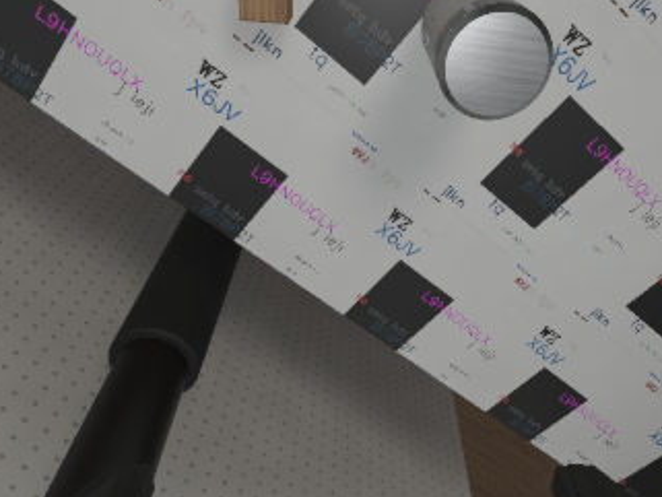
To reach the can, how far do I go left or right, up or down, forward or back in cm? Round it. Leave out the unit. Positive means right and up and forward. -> [7, 1, 28]
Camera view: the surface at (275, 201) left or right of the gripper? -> left
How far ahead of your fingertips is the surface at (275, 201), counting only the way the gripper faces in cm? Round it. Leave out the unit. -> 41
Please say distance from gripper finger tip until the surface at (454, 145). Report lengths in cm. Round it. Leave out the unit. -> 42
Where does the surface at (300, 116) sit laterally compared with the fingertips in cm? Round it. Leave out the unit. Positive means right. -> -4
